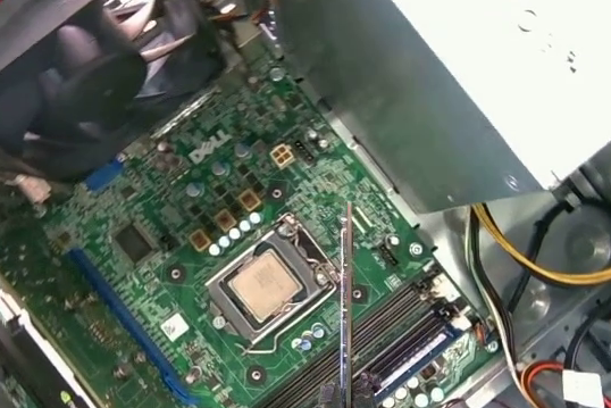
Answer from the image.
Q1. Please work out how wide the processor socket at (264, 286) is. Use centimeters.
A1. 6.8 centimeters

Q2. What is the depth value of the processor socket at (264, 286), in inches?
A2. 10.1 inches

